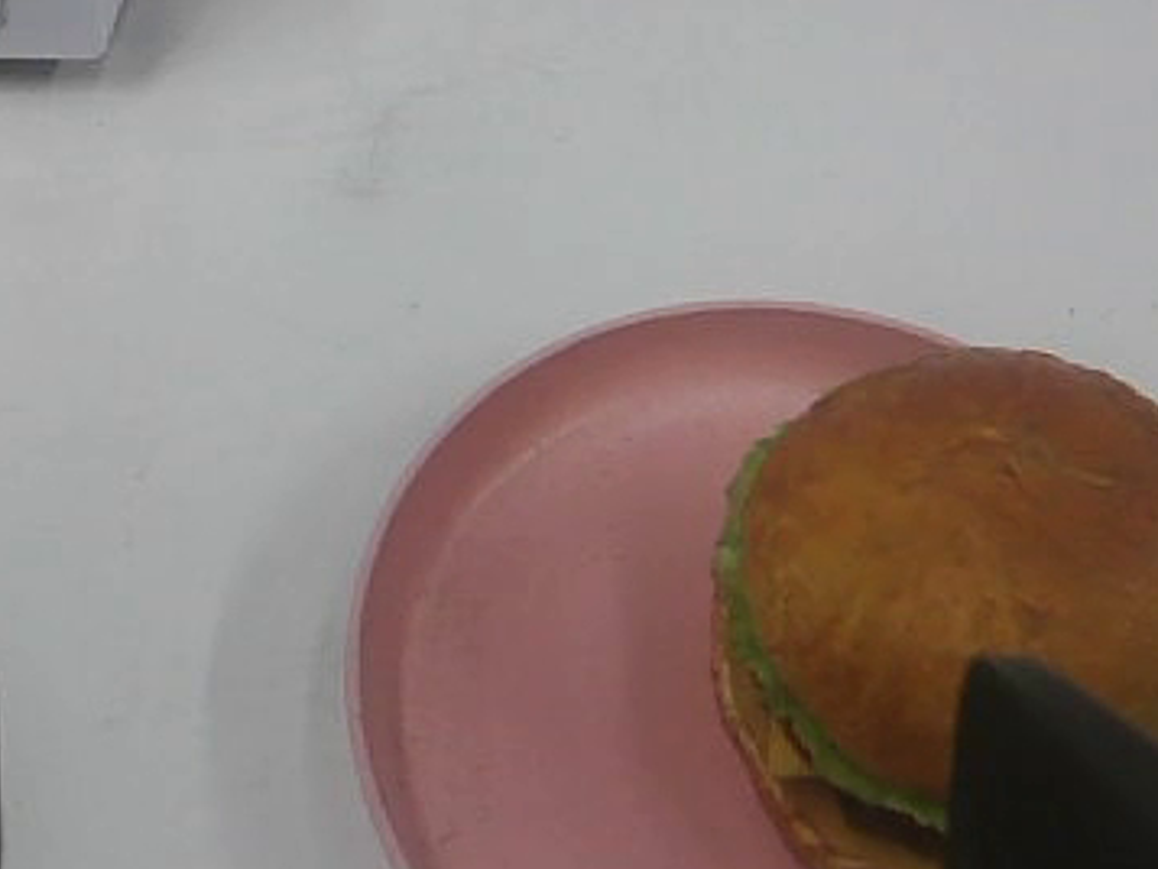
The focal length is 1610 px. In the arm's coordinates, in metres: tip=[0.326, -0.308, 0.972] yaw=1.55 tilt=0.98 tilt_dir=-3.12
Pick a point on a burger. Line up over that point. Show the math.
Burger: at (1000, 559)
Spot straight below the gripper: below the image
Offset right in the image ≈ 0.093 m
Offset up in the image ≈ 0.099 m
Image right, in the arm's axes = (cos(yaw), sin(yaw)) = (cos(1.55), sin(1.55)) = (0.021, 1.000)
Image up, in the arm's axes = (-sin(yaw), cos(yaw)) = (-1.000, 0.021)
Move = offset right × image right + offset up × image up = 0.093 × (0.021, 1.000) + 0.099 × (-1.000, 0.021) = (-0.097, 0.095) m
New position = tip + move = (0.326, -0.308) + (-0.097, 0.095) = (0.229, -0.213) m
Distance to move = √((-0.097)² + 0.095²) = 0.136 m
Lined up before the move (within 0.02 m)? 0.136 ≥ 0.02, so no
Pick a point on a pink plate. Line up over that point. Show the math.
Pink plate: at (527, 708)
Spot straight below the gripper: below the image
Offset right in the image ≈ 0.004 m
Offset up in the image ≈ 0.108 m
Image right, in the arm's axes = (cos(yaw), sin(yaw)) = (cos(1.55), sin(1.55)) = (0.021, 1.000)
Image up, in the arm's axes = (-sin(yaw), cos(yaw)) = (-1.000, 0.021)
Move = offset right × image right + offset up × image up = 0.004 × (0.021, 1.000) + 0.108 × (-1.000, 0.021) = (-0.108, 0.006) m
New position = tip + move = (0.326, -0.308) + (-0.108, 0.006) = (0.218, -0.302) m
Distance to move = √((-0.108)² + 0.006²) = 0.108 m
Lined up before the move (within 0.02 m)? 0.108 ≥ 0.02, so no
